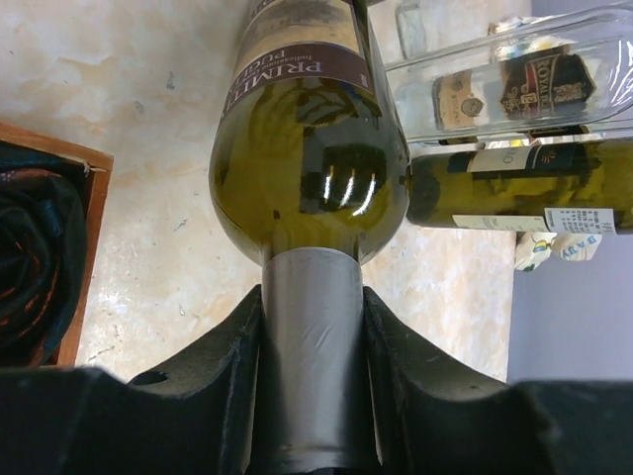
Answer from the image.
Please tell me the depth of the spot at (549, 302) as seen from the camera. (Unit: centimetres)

~71.7 centimetres

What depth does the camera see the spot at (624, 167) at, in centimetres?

~30.5 centimetres

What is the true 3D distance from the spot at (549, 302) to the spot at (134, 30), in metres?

~0.727 metres

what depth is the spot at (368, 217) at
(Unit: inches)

~5.1 inches

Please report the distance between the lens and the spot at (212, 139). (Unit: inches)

~10.5 inches

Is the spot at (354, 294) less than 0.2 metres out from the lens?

yep

